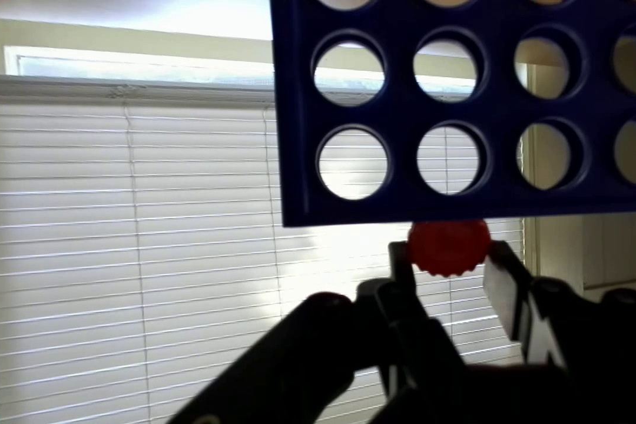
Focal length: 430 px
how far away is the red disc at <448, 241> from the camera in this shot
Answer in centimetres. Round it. Approx. 15 cm.
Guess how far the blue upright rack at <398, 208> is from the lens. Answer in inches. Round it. Approx. 6 in.
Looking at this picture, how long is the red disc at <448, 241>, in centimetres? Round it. Approx. 3 cm.
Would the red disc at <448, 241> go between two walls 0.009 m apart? No.
